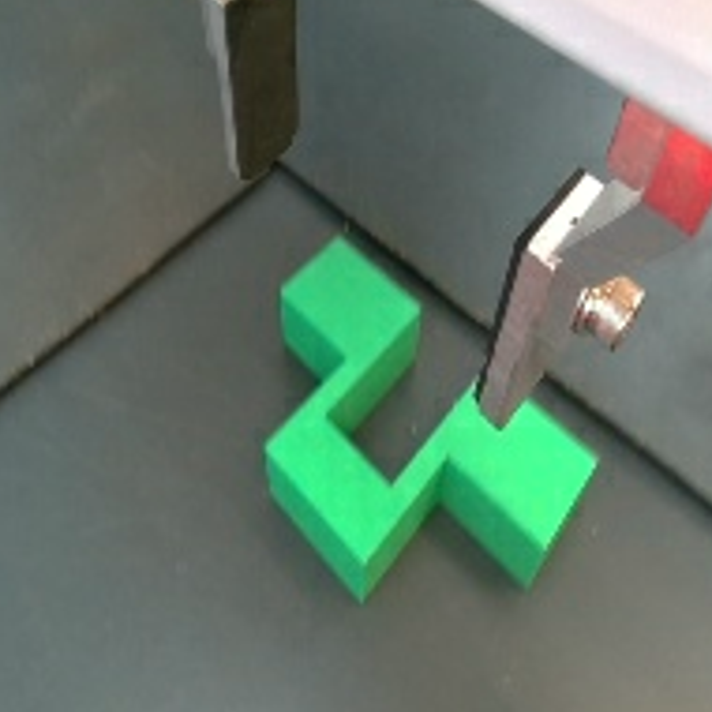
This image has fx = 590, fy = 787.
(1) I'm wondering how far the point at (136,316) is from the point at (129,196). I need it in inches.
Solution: 2.1 inches
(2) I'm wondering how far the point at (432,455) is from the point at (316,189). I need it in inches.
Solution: 7.2 inches
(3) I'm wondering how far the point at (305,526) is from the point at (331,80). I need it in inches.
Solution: 8.9 inches
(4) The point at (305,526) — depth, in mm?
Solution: 265 millimetres
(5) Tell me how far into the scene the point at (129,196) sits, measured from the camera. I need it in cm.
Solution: 34.2 centimetres
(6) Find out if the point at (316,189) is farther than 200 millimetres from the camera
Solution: yes
